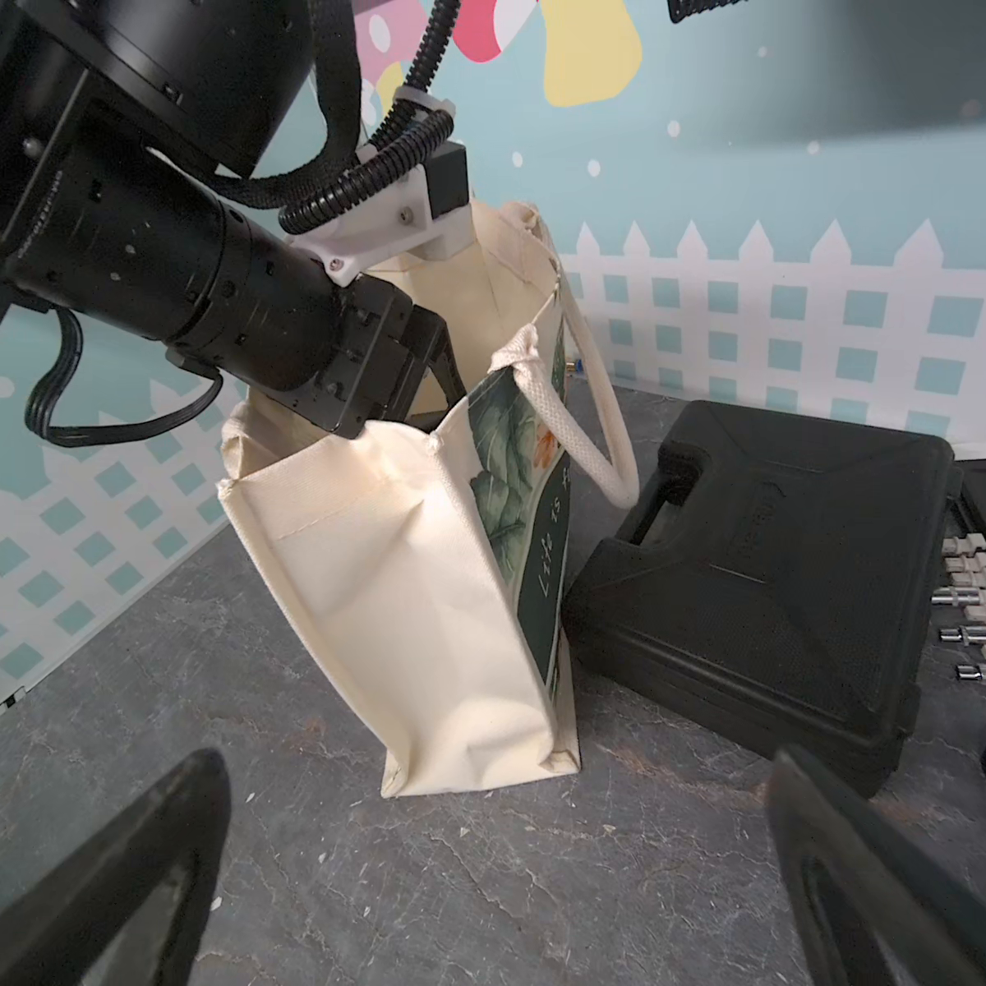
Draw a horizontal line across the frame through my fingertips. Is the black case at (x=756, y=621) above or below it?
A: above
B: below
A: above
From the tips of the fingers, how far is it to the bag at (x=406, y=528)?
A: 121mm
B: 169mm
B: 169mm
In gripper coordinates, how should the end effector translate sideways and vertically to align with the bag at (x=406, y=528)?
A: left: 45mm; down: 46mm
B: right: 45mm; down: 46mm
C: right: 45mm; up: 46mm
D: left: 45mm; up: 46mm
A: left: 45mm; down: 46mm
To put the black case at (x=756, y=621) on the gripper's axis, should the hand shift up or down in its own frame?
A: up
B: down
B: down
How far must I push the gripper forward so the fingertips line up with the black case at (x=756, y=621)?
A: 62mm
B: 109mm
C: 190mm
C: 190mm
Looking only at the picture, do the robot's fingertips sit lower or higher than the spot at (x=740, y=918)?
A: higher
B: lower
A: higher
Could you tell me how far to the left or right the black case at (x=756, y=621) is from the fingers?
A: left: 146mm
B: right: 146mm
B: right: 146mm
